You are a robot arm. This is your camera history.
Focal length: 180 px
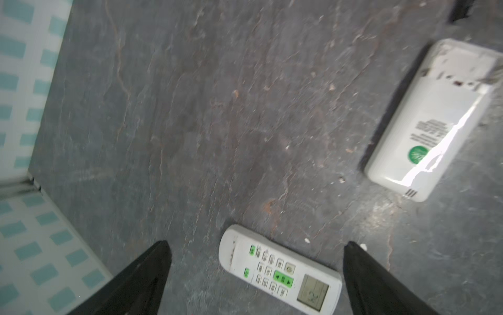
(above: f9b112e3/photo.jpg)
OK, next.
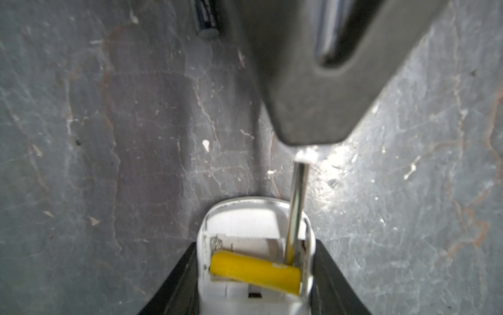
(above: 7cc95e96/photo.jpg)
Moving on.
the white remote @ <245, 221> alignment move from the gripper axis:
Left by 0.1 inches, then up by 1.1 inches
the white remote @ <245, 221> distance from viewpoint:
3.1 inches
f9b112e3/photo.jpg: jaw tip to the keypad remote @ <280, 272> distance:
5.7 inches
